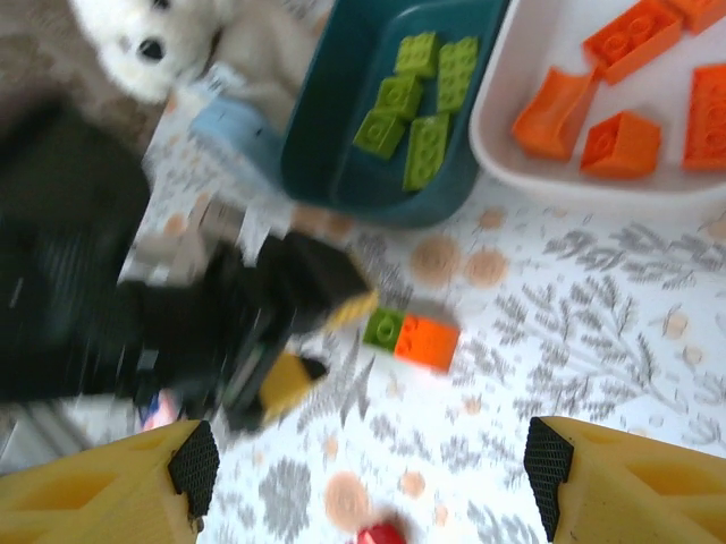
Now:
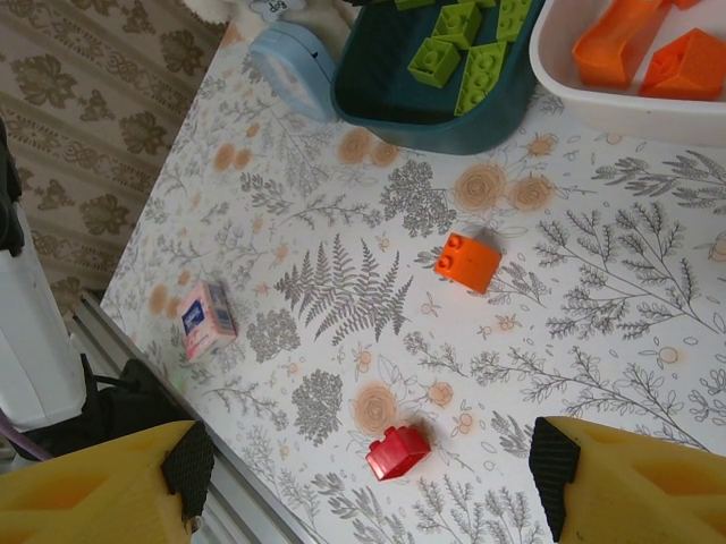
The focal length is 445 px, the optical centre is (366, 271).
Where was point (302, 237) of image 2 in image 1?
hidden
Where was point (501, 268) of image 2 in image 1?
[463, 346]
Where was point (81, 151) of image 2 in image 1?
hidden
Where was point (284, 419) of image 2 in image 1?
[251, 517]
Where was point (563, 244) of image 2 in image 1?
[521, 320]
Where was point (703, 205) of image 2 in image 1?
[652, 280]
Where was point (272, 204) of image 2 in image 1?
hidden
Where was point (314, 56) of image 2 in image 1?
[258, 132]
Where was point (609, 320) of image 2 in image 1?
[575, 400]
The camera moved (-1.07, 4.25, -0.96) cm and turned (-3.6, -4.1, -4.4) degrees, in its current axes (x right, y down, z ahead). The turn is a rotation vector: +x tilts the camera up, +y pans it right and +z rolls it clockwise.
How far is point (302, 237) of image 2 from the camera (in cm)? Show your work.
In image 1: hidden, so can't triangulate
Depth by eye ~ 44.8 cm
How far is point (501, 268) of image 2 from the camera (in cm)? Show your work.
In image 1: (463, 346)
Lens distortion: small
Corrected for the turn = (463, 346) rotated by (3.6, 4.1, 4.4) degrees = (491, 327)
Parallax in y = 327 - 268 = 59 px
Pixels from centre = 327 - 271 = 56 px
Depth = (focal length * move down - pixels from centre * move ahead) / parallax = (445 * 4.25 - 56 * (-0.96)) / 59 = (1891.25 - (-53.76)) / 59 = 1945.01 / 59 = 33.0 cm
